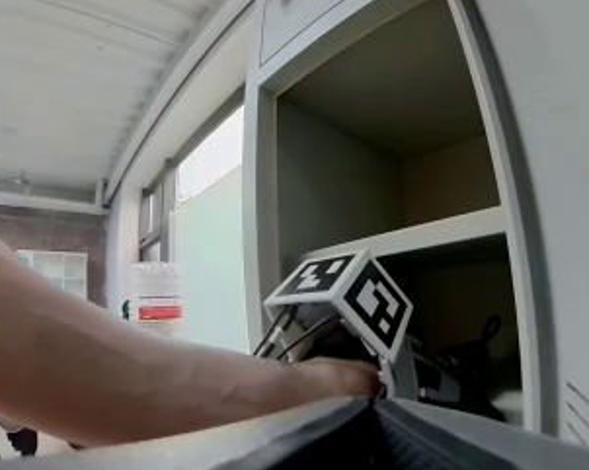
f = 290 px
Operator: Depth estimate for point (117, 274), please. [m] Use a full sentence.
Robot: The estimated depth of point (117, 274) from the camera is 3.385m.
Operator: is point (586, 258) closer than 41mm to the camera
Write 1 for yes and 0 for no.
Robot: 0
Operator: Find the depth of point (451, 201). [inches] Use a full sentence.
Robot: Along the camera's viewing axis, point (451, 201) is 21.4in out.
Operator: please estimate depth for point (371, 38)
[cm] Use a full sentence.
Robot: From where the picture was taken, point (371, 38) is about 27.2cm away.
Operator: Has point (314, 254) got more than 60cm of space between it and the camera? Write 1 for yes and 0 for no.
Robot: 0
